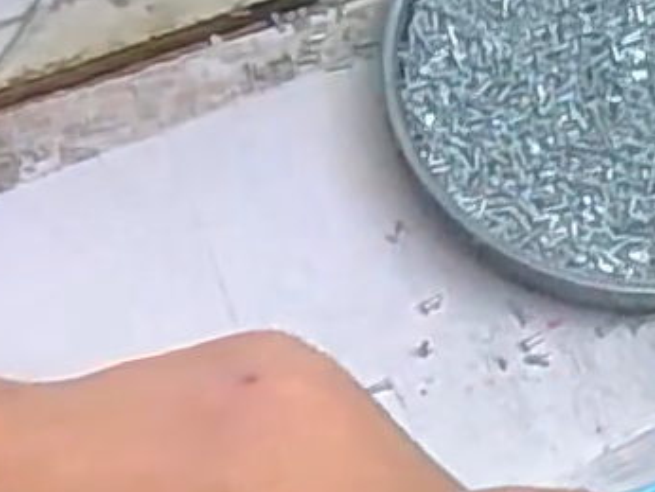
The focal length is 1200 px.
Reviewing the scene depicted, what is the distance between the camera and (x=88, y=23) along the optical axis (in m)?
0.366

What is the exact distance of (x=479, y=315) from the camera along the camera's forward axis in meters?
0.321

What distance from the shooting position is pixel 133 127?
36.0cm

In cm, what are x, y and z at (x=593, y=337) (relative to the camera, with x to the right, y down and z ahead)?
(7.1, 2.4, 31.4)

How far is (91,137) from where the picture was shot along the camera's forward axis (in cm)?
36.0

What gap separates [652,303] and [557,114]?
61mm

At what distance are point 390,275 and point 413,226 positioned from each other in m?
0.017

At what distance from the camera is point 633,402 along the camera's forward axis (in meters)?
0.305

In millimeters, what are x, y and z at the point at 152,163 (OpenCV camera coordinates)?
(-49, -23, 356)

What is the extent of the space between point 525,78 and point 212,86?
9.2 cm

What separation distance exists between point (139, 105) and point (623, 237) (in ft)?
0.483

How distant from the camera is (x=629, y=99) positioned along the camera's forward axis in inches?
13.13

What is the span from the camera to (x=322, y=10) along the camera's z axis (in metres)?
0.368

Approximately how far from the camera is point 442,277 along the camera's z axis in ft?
1.076

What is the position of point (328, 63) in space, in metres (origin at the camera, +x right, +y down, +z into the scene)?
(0.001, -0.054, 0.365)

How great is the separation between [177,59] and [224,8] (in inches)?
0.81

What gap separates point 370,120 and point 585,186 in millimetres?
66

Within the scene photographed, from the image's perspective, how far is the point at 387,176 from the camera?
0.341 metres

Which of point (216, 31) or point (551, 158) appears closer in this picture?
point (551, 158)
